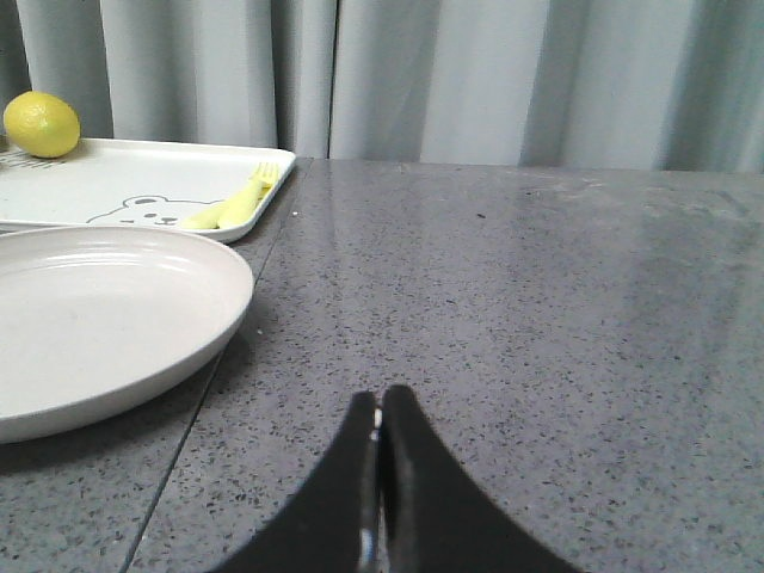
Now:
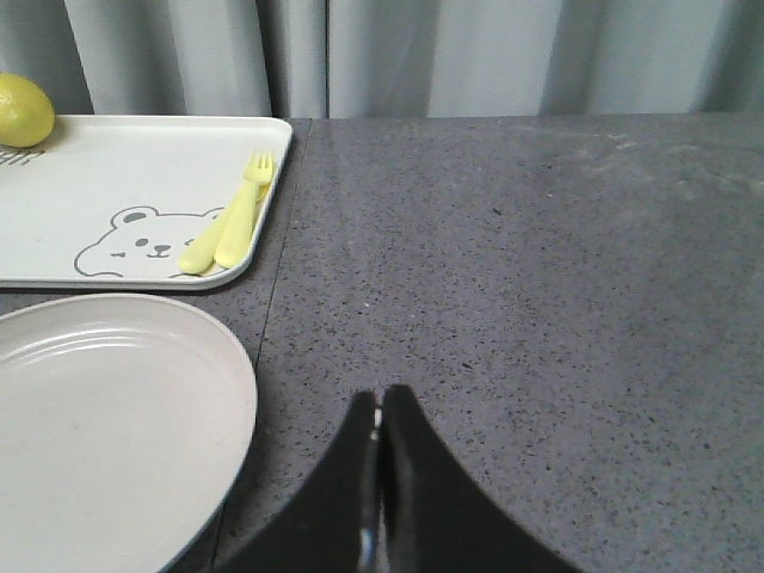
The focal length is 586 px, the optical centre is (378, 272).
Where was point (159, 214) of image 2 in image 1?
[168, 200]
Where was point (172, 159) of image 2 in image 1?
[183, 171]
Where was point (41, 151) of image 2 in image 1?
[62, 161]
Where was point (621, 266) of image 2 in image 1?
[594, 250]
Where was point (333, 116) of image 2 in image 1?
[333, 157]
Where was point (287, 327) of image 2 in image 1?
[282, 271]
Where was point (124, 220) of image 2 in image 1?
[135, 202]
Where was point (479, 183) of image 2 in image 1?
[464, 199]
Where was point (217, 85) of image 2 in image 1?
[230, 123]
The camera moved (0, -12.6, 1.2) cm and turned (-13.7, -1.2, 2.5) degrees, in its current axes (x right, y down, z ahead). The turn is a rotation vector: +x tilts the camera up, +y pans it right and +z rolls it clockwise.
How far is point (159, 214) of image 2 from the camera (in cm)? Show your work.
In image 1: (168, 200)
Lens distortion: small
Corrected for the turn = (168, 200) rotated by (13.7, 1.2, -2.5) degrees = (164, 61)
Parallax in y = 61 − 214 = -153 px
Pixels from centre = 61 − 272 = -211 px
Depth = (focal length × move down − pixels from centre × move ahead) / parallax = (586 × (-12.6) − (-211) × 1.2) / (-153) = (-7383.6 − (-253.2)) / (-153) = -7130.4 / (-153) = 46.6 cm
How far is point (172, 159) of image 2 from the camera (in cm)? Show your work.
In image 1: (183, 171)
Lens distortion: small
Corrected for the turn = (183, 171) rotated by (13.7, 1.2, -2.5) degrees = (175, 28)
Parallax in y = 28 − 159 = -131 px
Pixels from centre = 28 − 272 = -244 px
Depth = (focal length × move down − pixels from centre × move ahead) / parallax = (586 × (-12.6) − (-244) × 1.2) / (-131) = (-7383.6 − (-292.8)) / (-131) = -7090.8 / (-131) = 54.1 cm
